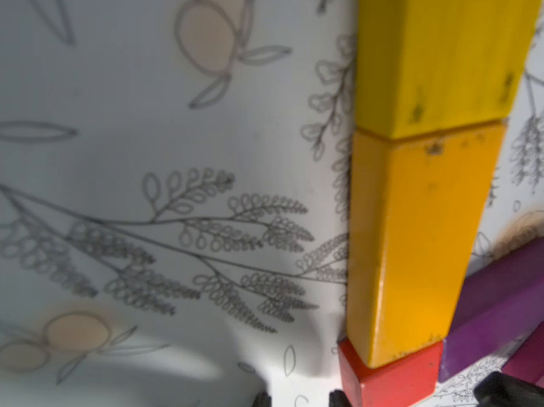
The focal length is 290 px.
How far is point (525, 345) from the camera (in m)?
0.149
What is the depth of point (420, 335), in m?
0.083
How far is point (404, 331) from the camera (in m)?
0.079
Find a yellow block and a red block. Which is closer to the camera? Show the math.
Yellow block: at (421, 182), depth ≈ 5.6 cm
Red block: at (387, 388), depth ≈ 9.0 cm
Comparison: 5.6 < 9.0
Closer: yellow block
